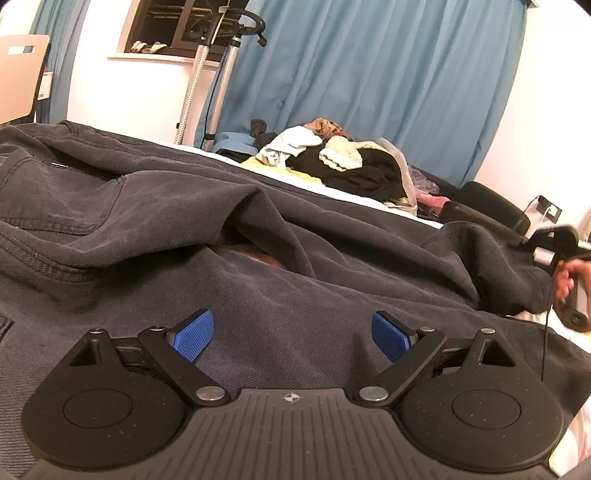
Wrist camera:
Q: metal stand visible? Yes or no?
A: yes
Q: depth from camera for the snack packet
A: I can't tell, because I don't see any snack packet.
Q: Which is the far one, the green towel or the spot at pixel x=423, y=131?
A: I can't see the green towel here.
